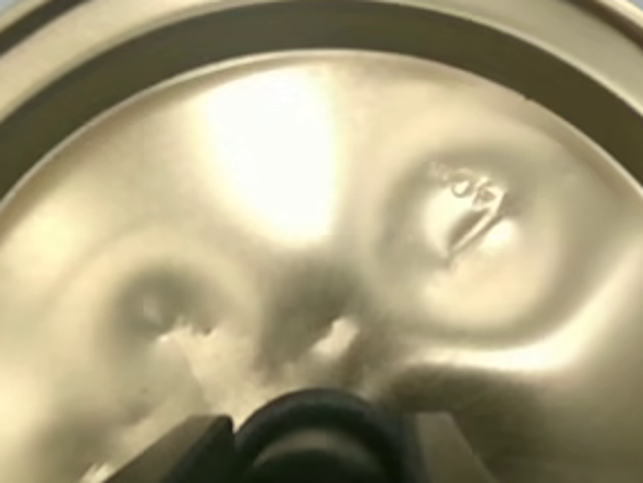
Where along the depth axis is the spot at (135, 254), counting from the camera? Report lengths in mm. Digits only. 146
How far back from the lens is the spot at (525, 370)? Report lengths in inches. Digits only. 5.5
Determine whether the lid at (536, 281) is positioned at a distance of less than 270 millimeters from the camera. Yes.
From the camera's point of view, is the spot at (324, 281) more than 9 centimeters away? Yes.
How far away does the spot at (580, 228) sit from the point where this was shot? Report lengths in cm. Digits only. 13.9
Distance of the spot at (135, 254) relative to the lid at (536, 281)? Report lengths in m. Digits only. 0.064
